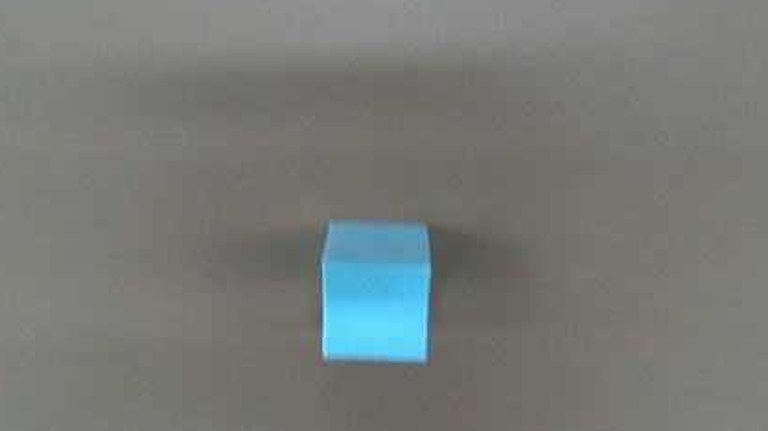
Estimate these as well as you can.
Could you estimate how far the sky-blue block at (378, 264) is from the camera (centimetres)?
38.6 cm.

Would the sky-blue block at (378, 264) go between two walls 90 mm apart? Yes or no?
Yes.

